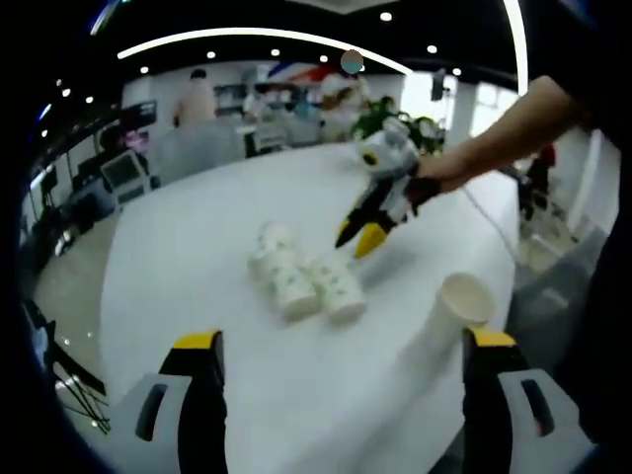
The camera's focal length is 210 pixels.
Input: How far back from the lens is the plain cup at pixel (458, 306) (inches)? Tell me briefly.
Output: About 7.1in.
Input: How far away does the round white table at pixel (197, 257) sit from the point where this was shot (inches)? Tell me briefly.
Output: 14.3in.
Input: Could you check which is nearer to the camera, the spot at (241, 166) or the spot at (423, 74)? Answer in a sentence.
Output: That's the spot at (241, 166).
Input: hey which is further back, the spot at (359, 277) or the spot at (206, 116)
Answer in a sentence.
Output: I'd go with the spot at (206, 116).
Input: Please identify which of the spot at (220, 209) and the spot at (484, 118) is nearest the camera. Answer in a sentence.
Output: It looks like the spot at (220, 209) is nearer.
